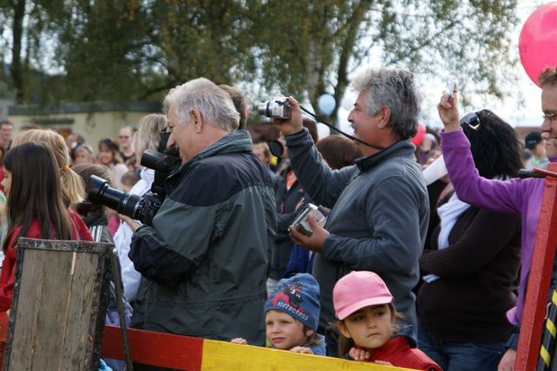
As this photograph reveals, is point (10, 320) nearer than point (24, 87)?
Yes

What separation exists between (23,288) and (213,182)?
0.91 meters

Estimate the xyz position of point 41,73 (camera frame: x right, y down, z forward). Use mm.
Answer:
(-4987, -2352, 20109)

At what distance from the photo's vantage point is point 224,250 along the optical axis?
420cm

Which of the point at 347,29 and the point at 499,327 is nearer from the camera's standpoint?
the point at 499,327

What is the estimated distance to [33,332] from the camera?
389 centimetres

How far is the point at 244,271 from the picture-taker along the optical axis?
4270mm

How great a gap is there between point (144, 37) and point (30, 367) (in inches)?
594

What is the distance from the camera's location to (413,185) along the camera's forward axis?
4430mm

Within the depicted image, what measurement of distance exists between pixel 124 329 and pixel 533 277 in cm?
179

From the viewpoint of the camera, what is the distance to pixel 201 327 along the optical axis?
4.15m

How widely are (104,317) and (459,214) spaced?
84.7 inches

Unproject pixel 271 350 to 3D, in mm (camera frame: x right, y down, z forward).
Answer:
(-28, 621, 3604)

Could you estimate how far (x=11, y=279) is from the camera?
4398mm

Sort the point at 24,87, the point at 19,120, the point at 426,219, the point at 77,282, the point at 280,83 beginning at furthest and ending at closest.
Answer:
the point at 19,120, the point at 24,87, the point at 280,83, the point at 426,219, the point at 77,282

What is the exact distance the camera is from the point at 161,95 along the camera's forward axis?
69.5 feet

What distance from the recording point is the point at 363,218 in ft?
14.8

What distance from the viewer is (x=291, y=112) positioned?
16.0ft

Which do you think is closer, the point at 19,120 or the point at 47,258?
the point at 47,258

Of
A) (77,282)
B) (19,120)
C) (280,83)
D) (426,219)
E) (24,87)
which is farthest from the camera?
(19,120)

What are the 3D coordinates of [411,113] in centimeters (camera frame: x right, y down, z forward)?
(64, -35, 461)

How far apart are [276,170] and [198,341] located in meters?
7.79

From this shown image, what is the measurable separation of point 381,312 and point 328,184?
1.38m
